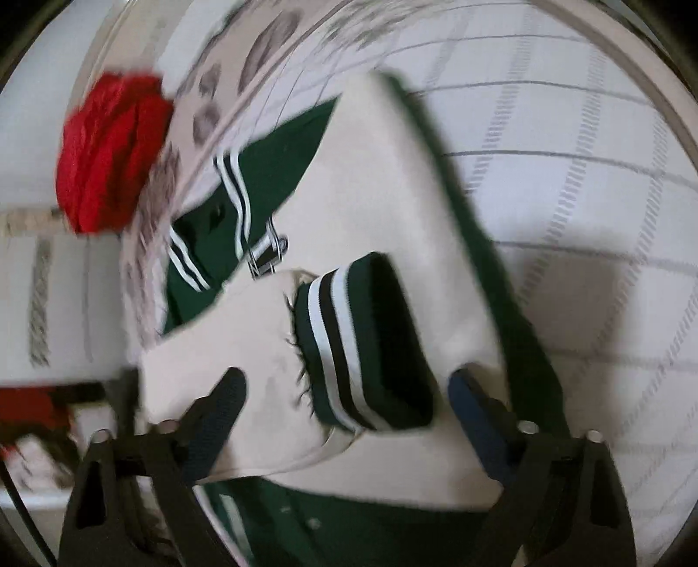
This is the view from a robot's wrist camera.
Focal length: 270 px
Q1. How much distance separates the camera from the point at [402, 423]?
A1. That's 12.6 cm.

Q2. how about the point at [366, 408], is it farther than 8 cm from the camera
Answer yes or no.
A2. yes

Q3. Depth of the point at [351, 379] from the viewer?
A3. About 13.2 cm from the camera.

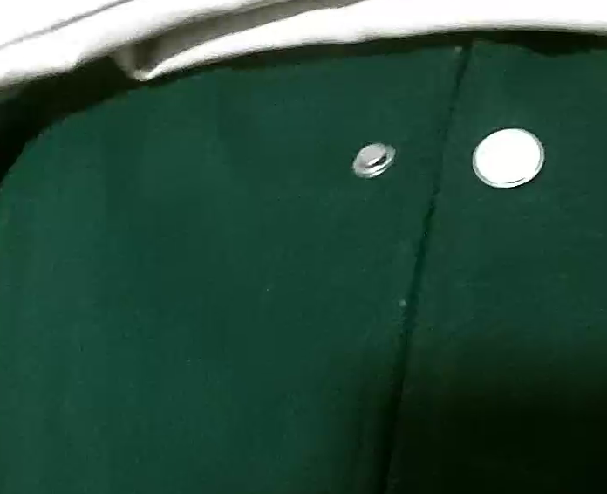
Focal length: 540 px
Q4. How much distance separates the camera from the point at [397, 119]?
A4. That's 12.5 cm.

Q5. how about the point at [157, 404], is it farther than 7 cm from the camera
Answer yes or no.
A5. yes

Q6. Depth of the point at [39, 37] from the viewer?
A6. About 18.9 cm from the camera.

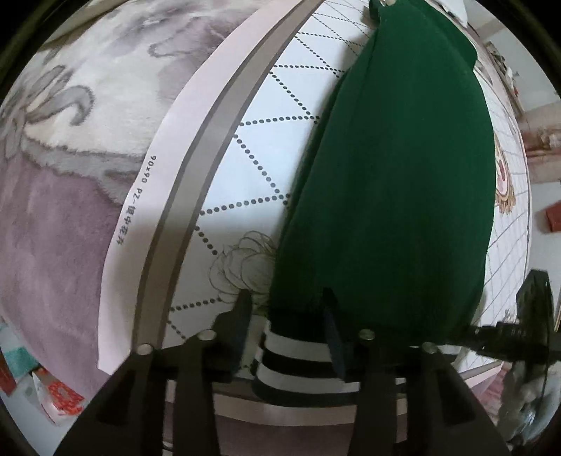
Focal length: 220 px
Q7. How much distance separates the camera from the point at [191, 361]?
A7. That's 6.1 cm.

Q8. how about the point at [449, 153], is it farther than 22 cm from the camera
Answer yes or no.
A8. no

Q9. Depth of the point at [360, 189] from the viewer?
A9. About 12.1 cm from the camera.

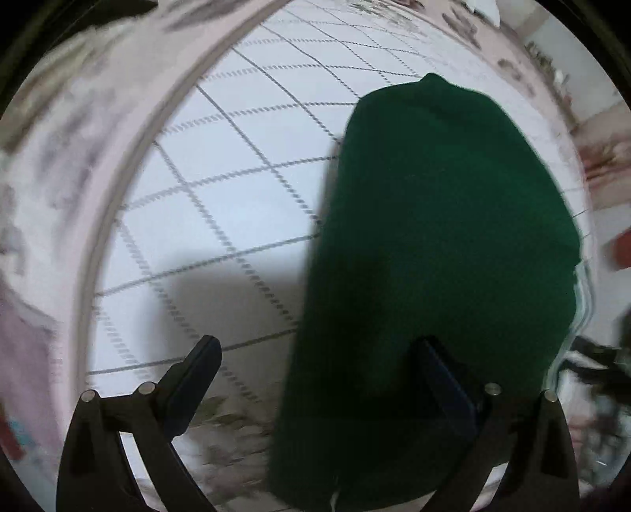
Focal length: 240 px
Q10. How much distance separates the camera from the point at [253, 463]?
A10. That's 13.0 cm.

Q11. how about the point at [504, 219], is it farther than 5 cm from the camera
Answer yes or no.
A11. yes

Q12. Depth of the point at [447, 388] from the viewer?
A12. About 8.1 cm from the camera.

